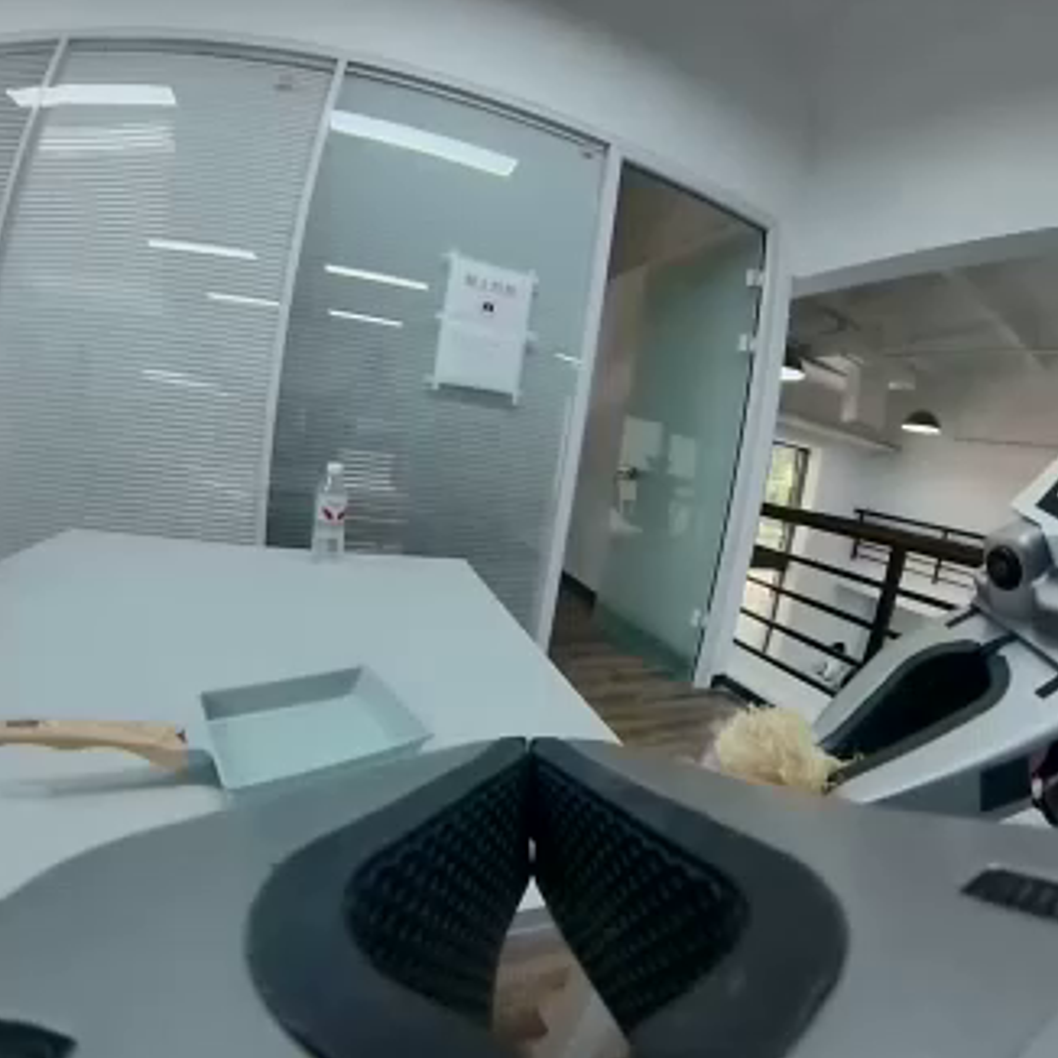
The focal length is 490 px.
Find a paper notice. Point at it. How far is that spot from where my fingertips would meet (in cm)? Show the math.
Where the fingertips would meet: pixel (564, 725), depth: about 11.0 cm
Paper notice: pixel (485, 326), depth: about 159.5 cm
Forward = object depth - fingertip depth = 159.5 - 11.0 = 148.5 cm
Right of the fingertips: about -16.1 cm
Down from the fingertips: about -64.2 cm
Straight-line distance = sqrt(forward^2 + right^2 + down^2) = sqrt(148.5^2 + (-16.1)^2 + (-64.2)^2) = 162.6 cm
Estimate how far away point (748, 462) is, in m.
2.048
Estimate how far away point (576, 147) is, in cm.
160.8
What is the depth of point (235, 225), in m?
1.248
